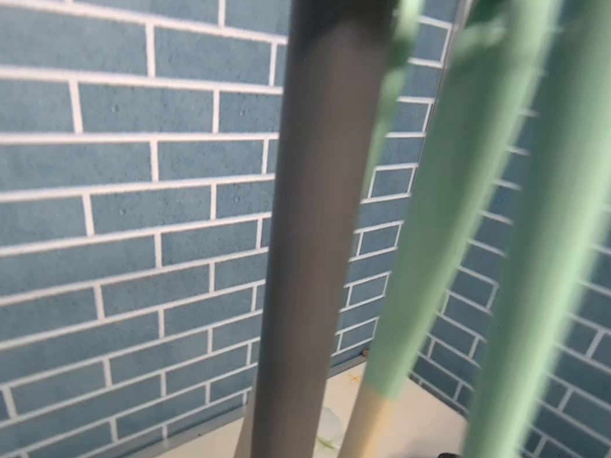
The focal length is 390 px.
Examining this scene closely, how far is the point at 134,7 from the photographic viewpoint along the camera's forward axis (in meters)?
0.30

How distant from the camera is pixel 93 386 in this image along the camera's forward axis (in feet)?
1.20

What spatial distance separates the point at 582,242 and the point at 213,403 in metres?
0.49

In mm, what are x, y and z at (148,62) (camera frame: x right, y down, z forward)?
(-128, -123, 320)

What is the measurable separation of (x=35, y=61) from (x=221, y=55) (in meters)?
0.15

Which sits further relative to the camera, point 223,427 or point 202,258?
point 223,427

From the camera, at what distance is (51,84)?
279 mm

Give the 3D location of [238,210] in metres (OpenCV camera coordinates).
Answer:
(-0.075, -0.016, 0.416)

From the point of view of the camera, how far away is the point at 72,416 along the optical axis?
360 mm

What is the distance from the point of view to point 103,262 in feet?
1.11

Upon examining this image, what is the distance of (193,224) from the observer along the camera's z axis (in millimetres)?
387

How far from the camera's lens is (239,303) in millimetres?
459

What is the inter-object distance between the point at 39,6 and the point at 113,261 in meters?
0.19

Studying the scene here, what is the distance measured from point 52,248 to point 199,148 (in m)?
0.15

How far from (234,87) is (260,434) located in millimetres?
334

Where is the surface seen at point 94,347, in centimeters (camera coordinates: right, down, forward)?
(-21.2, 11.1, 35.5)

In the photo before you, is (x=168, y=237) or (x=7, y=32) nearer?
(x=7, y=32)

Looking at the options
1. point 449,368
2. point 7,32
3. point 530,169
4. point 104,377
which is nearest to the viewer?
point 530,169

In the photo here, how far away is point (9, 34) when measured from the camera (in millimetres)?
258

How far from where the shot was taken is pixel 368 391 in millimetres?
110

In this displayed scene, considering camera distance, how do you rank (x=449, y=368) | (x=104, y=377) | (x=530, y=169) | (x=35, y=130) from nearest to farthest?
1. (x=530, y=169)
2. (x=35, y=130)
3. (x=104, y=377)
4. (x=449, y=368)

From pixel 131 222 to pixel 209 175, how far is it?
0.282 ft
